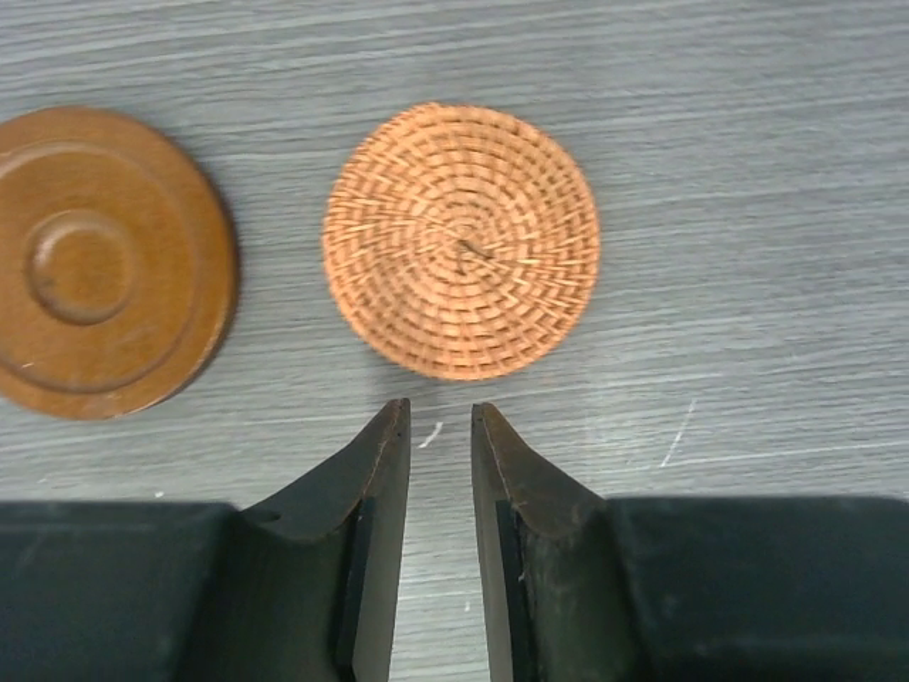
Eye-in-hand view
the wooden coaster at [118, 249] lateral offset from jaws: 11.6 centimetres left
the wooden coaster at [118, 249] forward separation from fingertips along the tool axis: 7.2 centimetres
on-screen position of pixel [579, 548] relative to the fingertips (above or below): below
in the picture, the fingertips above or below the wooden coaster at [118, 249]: below
